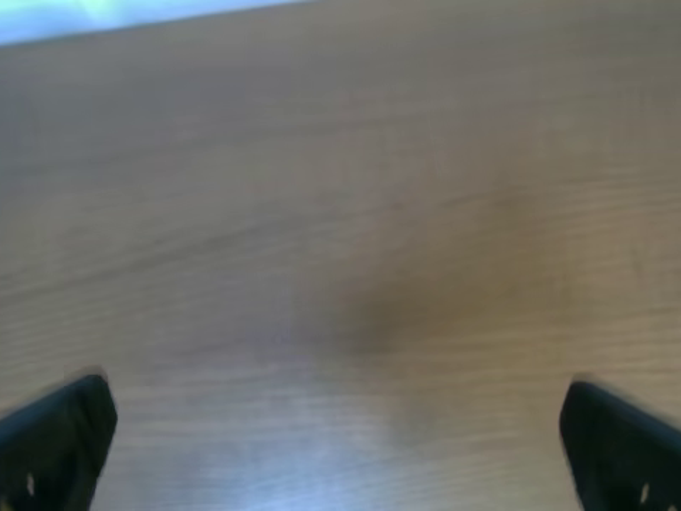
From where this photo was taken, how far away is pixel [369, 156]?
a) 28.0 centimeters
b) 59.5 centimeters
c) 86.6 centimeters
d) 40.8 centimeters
d
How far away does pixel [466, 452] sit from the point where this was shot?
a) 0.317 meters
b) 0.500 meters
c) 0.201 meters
a
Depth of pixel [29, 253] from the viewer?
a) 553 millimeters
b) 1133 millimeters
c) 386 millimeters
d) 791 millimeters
c
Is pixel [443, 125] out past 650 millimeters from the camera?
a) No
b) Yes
a
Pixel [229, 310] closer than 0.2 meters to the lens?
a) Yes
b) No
b
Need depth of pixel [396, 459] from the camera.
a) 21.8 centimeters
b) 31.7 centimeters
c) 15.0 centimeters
b
